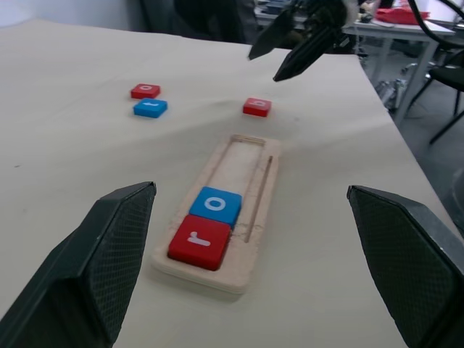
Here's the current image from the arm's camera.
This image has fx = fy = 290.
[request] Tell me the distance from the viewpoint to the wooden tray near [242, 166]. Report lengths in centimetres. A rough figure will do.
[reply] around 25 cm
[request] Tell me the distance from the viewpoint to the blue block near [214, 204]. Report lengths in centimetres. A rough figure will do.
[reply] around 19 cm
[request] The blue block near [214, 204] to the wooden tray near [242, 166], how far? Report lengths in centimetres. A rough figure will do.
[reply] around 7 cm
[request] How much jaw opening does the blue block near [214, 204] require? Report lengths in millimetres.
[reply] around 30 mm
